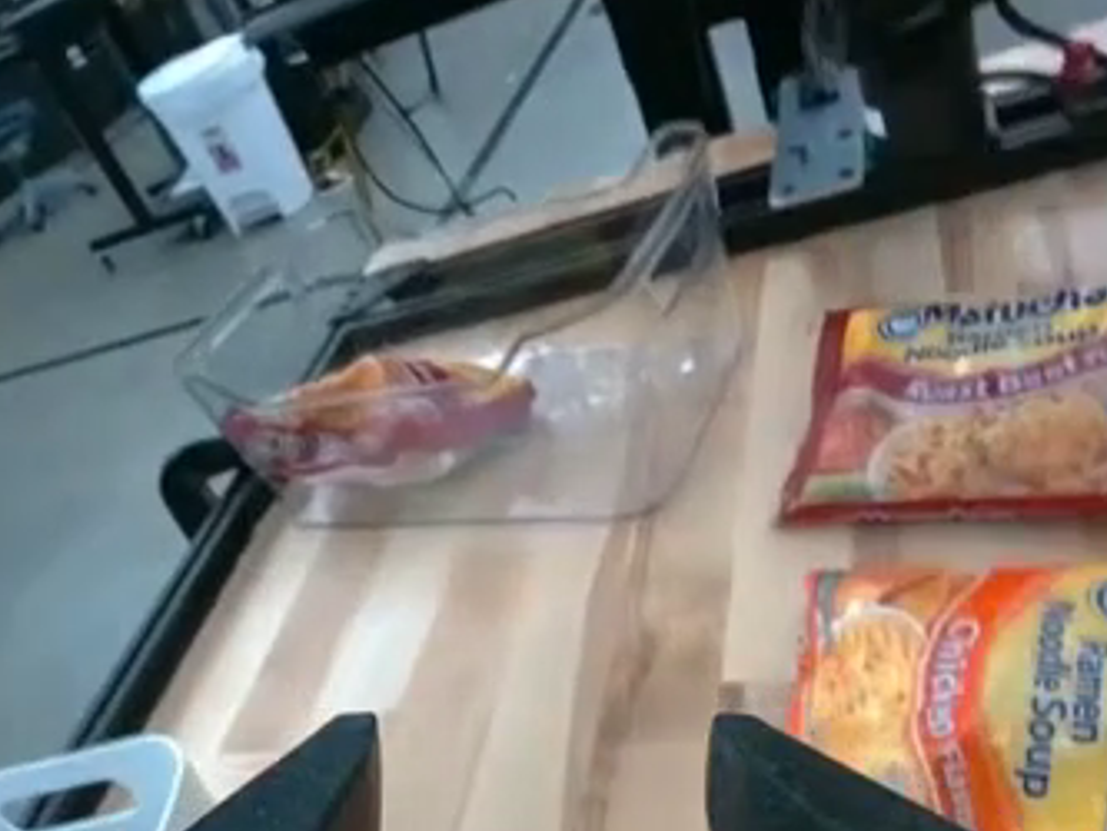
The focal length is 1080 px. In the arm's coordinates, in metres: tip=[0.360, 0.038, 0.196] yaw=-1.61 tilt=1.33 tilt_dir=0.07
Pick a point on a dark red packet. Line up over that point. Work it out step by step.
Dark red packet: at (1008, 397)
Where the gripper would land: below the image
Gap right in the image ~ 0.142 m
Gap up in the image ~ 0.279 m
Image right, in the arm's axes = (cos(yaw), sin(yaw)) = (cos(-1.61), sin(-1.61)) = (-0.039, -0.999)
Image up, in the arm's axes = (-sin(yaw), cos(yaw)) = (0.999, -0.039)
Move = gap right * image right + gap up * image up = 0.142 * (-0.039, -0.999) + 0.279 * (0.999, -0.039) = (0.273, -0.153) m
Target = tip + move = (0.360, 0.038) + (0.273, -0.153) = (0.633, -0.115) m
Length of the move = sqrt(0.273**2 + (-0.153)**2) = 0.313 m
Lined up to begin with (within 0.02 m)? 0.313 >= 0.02, so no
